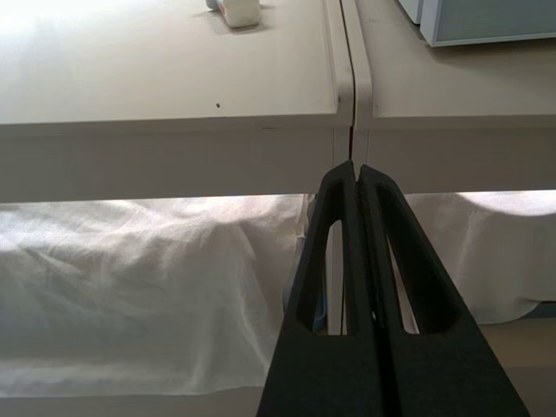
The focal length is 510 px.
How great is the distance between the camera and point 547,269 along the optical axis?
2.459 feet

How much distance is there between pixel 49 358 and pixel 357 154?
0.645 meters

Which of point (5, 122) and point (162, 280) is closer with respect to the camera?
point (5, 122)

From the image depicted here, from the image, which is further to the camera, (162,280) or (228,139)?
(162,280)

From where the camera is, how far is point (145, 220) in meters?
0.795

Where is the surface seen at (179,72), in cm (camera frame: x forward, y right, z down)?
(51.1, -9.7, -13.5)

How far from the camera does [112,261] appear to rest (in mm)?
779

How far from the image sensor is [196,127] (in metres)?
0.460

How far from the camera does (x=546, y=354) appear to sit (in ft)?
2.626

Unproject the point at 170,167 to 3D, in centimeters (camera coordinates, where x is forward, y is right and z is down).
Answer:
(49.4, -10.1, -3.9)

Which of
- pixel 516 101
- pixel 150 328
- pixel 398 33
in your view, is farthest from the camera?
pixel 150 328

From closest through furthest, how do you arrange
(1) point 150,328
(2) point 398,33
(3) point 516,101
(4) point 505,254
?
1. (3) point 516,101
2. (2) point 398,33
3. (4) point 505,254
4. (1) point 150,328

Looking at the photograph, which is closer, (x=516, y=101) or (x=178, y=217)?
(x=516, y=101)

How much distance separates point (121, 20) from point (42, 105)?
0.180 metres

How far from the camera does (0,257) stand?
2.615 ft

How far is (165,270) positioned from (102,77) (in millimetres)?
342

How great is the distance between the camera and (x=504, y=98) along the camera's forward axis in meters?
0.459

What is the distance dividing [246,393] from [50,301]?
340 millimetres

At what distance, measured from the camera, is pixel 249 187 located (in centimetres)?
51.3

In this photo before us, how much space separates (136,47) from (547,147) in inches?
17.02

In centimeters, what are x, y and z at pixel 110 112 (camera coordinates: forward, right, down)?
(46.6, -14.9, -8.6)

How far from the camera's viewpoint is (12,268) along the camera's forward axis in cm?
79.8

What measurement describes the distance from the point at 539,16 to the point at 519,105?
0.116m
